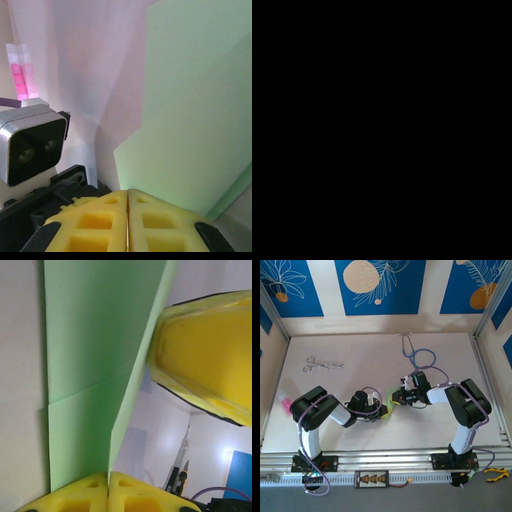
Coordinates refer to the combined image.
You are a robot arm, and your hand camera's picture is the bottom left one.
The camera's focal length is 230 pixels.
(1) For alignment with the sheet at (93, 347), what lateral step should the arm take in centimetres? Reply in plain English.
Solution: Best guess: 0.5 centimetres left.
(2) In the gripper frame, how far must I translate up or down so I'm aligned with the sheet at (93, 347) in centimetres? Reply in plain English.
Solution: 5.6 centimetres up in the wrist view.
